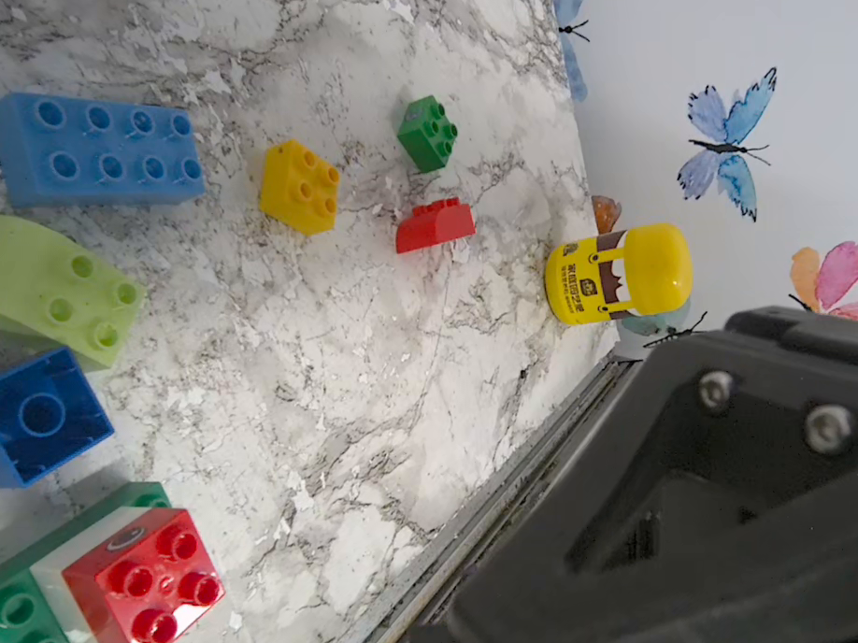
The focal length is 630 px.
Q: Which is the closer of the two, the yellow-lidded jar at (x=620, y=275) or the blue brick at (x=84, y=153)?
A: blue brick
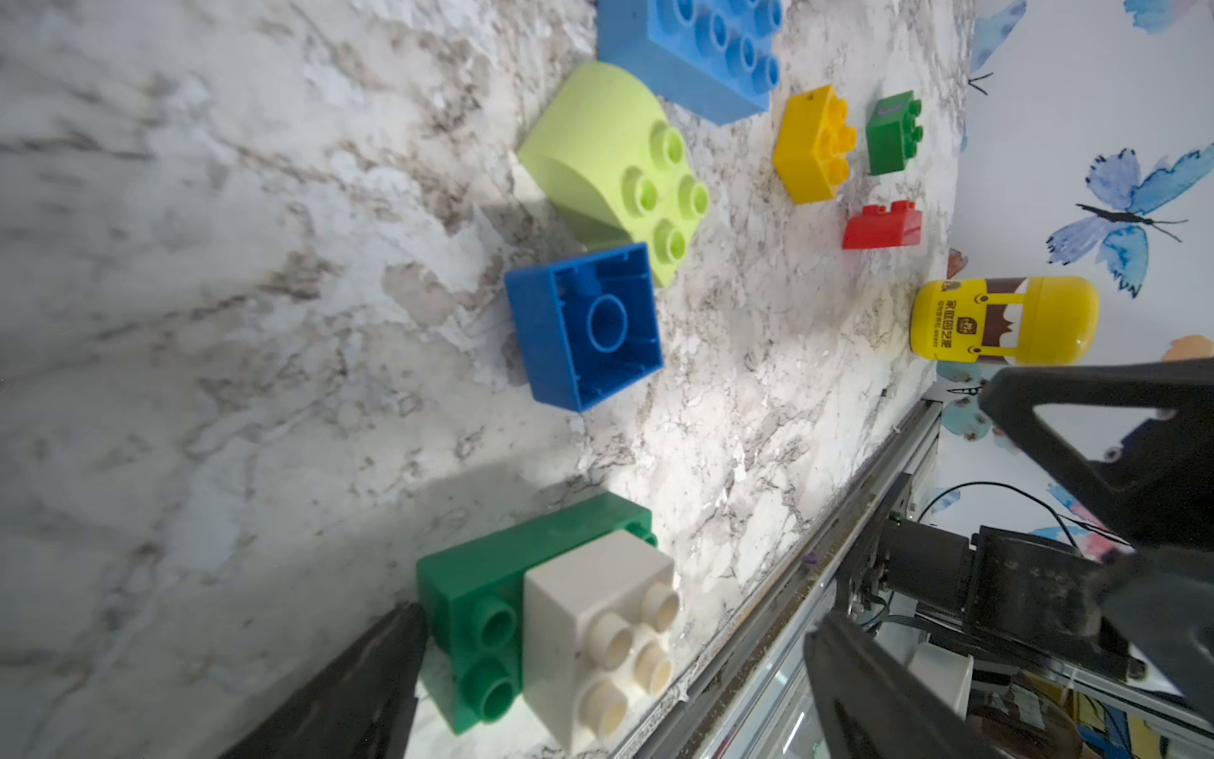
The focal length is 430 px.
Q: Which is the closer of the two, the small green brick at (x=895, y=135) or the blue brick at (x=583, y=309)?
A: blue brick
